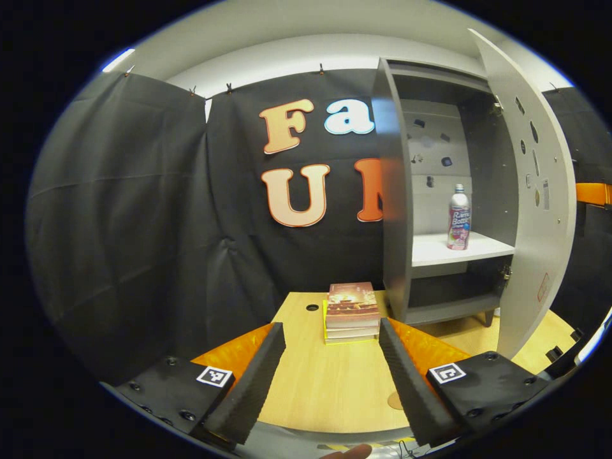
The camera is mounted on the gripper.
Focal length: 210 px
**Question:** Locate the bottle and estimate the distance from the camera (centimeters). Write "None" for anything that's not in the picture.
**Answer:** [458, 217], 41.4 centimeters

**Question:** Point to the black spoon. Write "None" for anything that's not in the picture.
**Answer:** None

**Question:** how far is it the grey cabinet at [396, 190] to point [493, 253]
Write "None" for anything that's not in the picture.
**Answer:** Roughly 33.9 centimeters.

